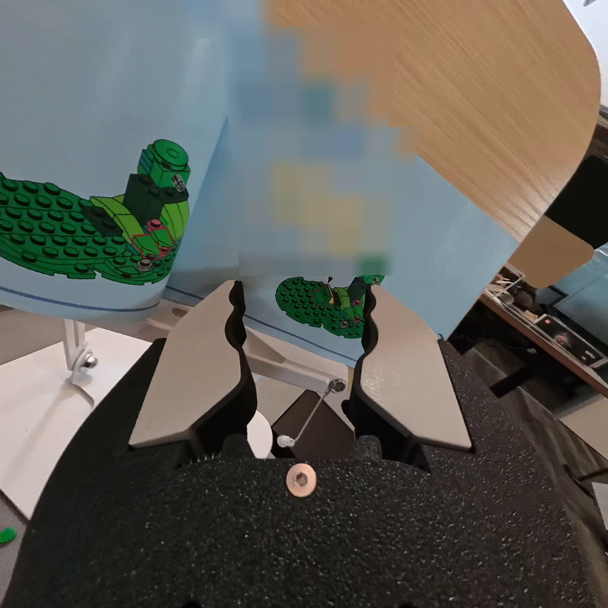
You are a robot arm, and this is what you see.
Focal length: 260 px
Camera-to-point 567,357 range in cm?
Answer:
113.3 centimetres.
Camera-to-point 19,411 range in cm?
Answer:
19.7 centimetres.
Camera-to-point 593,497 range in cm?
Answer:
211.8 centimetres.
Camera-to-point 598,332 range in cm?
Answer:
271.6 centimetres.
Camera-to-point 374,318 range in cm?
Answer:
9.9 centimetres.
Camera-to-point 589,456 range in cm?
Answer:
271.5 centimetres.
